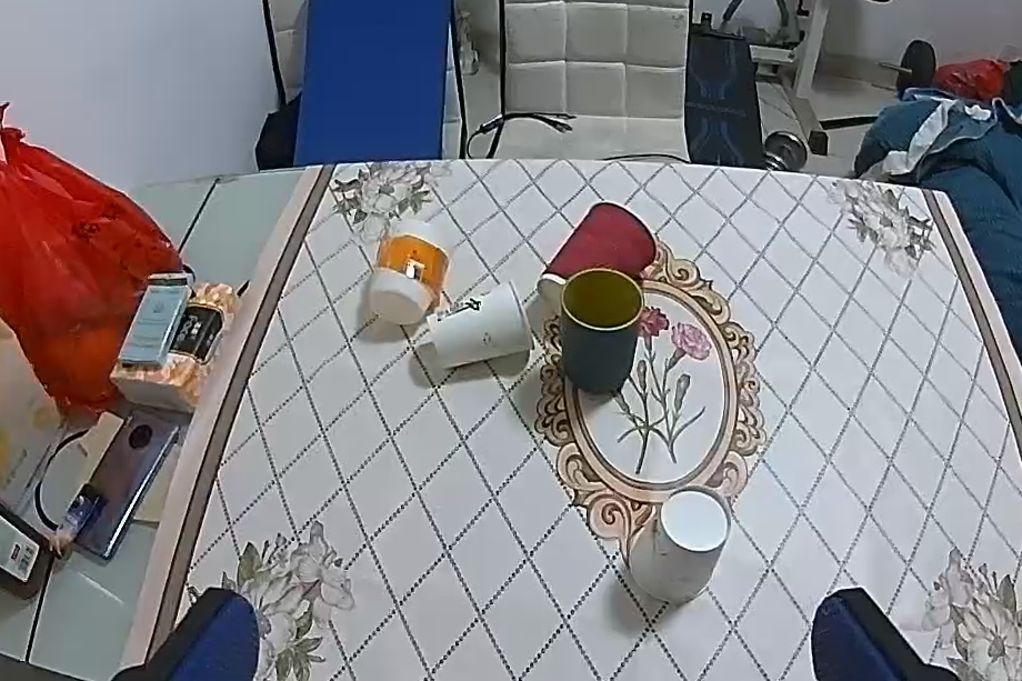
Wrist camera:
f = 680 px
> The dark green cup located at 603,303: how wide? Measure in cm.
approx. 6.7cm
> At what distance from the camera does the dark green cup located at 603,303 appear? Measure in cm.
approx. 60.2cm
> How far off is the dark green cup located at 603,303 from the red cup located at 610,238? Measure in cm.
approx. 9.9cm
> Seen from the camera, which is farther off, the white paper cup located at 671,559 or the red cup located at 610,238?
the red cup
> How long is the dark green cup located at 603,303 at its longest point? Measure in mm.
approx. 114mm
